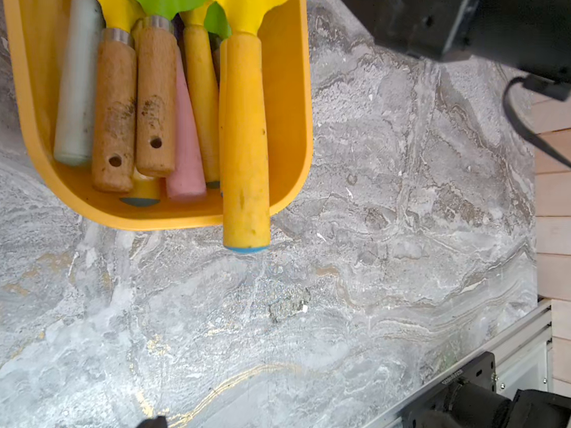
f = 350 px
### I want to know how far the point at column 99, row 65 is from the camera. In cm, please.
Approximately 20.2 cm

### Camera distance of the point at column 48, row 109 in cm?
Approximately 20.7 cm

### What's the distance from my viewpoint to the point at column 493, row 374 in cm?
Approximately 48.8 cm

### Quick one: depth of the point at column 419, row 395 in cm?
Approximately 41.5 cm

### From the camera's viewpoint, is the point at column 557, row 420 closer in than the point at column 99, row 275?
No

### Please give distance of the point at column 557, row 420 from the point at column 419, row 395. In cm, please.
Approximately 13.7 cm

